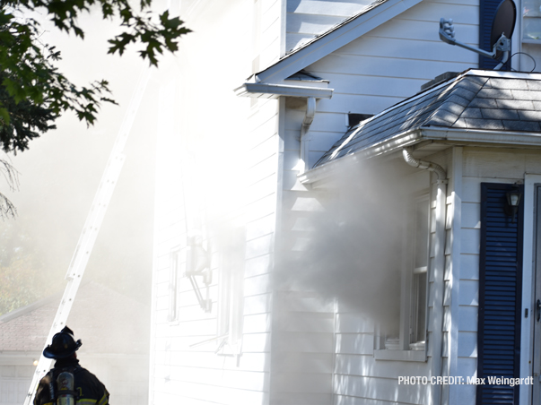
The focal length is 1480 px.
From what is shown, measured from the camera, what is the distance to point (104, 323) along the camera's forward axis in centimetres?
6463

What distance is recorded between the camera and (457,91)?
13513mm

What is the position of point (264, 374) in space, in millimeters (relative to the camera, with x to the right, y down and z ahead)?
(-77, 2096, 18016)

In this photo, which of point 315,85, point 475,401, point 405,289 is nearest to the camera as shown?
point 475,401

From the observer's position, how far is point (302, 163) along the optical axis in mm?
18097

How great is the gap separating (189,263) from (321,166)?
759 centimetres

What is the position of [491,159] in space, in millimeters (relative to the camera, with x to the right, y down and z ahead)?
(1967, -380, 13179)

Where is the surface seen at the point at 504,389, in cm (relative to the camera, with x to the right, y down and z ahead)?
(198, 158, 1248)

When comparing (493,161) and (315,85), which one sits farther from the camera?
(315,85)

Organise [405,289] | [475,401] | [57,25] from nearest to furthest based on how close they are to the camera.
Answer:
1. [57,25]
2. [475,401]
3. [405,289]

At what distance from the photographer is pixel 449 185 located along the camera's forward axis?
13.3 m

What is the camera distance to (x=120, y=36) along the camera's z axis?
10141mm

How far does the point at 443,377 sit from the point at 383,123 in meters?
3.83

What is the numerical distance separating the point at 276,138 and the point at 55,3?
9681 mm

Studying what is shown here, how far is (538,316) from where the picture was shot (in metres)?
12.7

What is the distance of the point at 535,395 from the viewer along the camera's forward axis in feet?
41.1

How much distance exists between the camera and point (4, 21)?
11.2m

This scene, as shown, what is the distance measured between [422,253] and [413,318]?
26.0 inches

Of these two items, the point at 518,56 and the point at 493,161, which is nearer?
the point at 493,161

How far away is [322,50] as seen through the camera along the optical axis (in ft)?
59.4

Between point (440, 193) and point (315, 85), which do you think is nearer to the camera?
point (440, 193)

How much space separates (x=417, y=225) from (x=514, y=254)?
2088 mm

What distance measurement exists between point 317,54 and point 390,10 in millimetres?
1299
